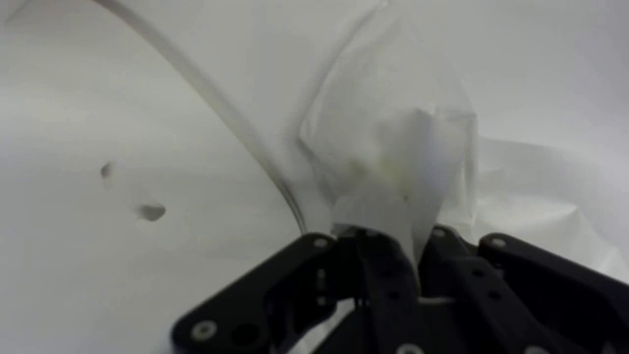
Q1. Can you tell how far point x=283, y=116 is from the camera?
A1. 15.2 centimetres

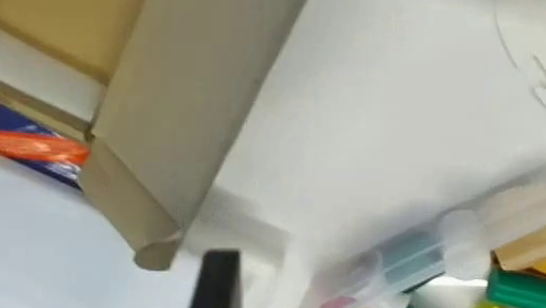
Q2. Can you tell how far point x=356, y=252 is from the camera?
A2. 69.0 centimetres

